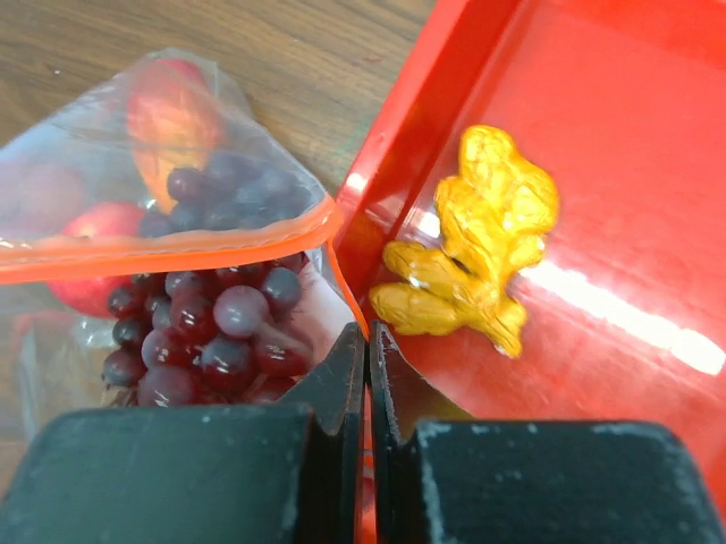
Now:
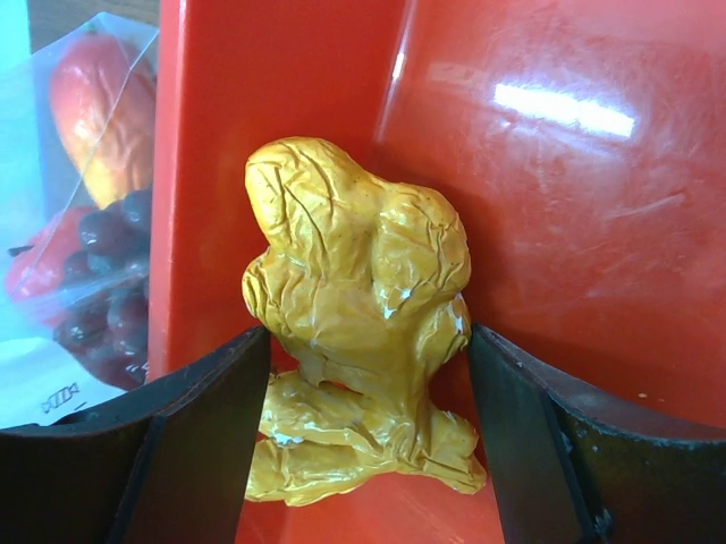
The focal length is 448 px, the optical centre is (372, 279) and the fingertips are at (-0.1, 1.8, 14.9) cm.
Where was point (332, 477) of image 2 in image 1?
[437, 314]
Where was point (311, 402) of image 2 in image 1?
[442, 266]
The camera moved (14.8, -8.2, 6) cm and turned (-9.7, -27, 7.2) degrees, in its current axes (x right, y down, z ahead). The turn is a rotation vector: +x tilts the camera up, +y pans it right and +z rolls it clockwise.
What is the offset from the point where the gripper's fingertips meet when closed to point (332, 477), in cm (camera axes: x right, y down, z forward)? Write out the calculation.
In image 1: (437, 314)
Lens distortion: small
Without the rotation = (437, 314) rotated by (9.7, 27, -7.2) degrees = (689, 210)
Parallax in x = 689 − 332 = 357 px
Pixels from centre = 689 − 372 = 317 px
Depth = (focal length × move right − pixels from centre × move ahead) / parallax = (448 × 14.8 − 317 × 6) / 357 = (6630.4 − 1902) / 357 = 4728.4 / 357 = 13.2 cm
Right of the camera = (x − centre x) × depth / focal length = (332 − 372) × 13.2 / 448 = -1.2 cm
Down from the camera = (y − centre y) × depth / focal length = (477 − 279) × 13.2 / 448 = 5.8 cm
From the fingertips = (right, down, depth) − fingertips = (-1.2, 5.8, 13.2) − (-0.1, 1.8, 14.9) = (-1.1, 4.0, -1.7) cm
Between the fingers? maybe
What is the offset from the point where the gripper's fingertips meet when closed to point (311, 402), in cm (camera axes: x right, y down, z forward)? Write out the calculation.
In image 1: (442, 266)
Lens distortion: small
Without the rotation = (442, 266) rotated by (9.7, 27, -7.2) degrees = (693, 149)
Parallax in x = 693 − 311 = 382 px
Pixels from centre = 693 − 372 = 321 px
Depth = (focal length × move right − pixels from centre × move ahead) / parallax = (448 × 14.8 − 321 × 6) / 382 = (6630.4 − 1926) / 382 = 4704.4 / 382 = 12.3 cm
Right of the camera = (x − centre x) × depth / focal length = (311 − 372) × 12.3 / 448 = -1.7 cm
Down from the camera = (y − centre y) × depth / focal length = (402 − 279) × 12.3 / 448 = 3.4 cm
From the fingertips = (right, down, depth) − fingertips = (-1.7, 3.4, 12.3) − (-0.1, 1.8, 14.9) = (-1.6, 1.6, -2.6) cm
Between the fingers? maybe
